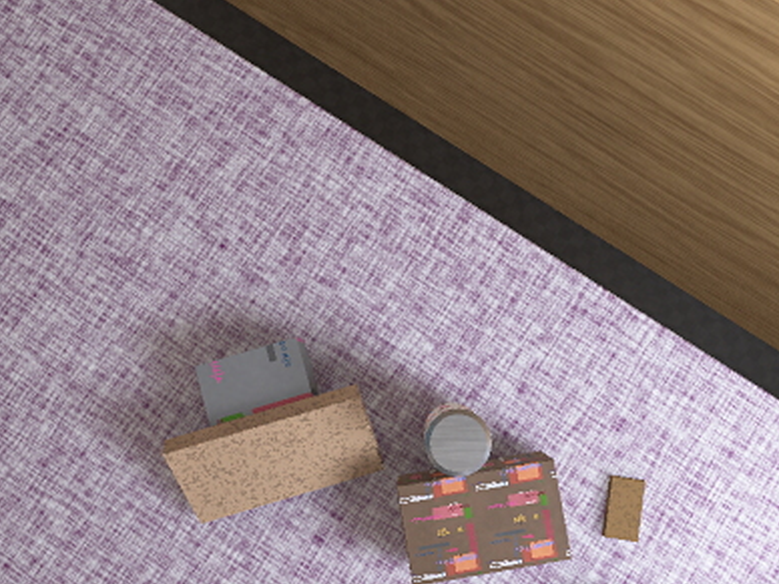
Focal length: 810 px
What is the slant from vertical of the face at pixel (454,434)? 90°
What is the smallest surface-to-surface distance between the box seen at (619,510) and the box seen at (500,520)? 1.6 in
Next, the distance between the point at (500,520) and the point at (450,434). 4.2 in
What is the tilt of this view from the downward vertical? 6°
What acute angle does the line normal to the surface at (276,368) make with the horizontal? 90°
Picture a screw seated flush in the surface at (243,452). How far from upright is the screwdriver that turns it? 38°
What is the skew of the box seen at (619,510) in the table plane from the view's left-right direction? 81°
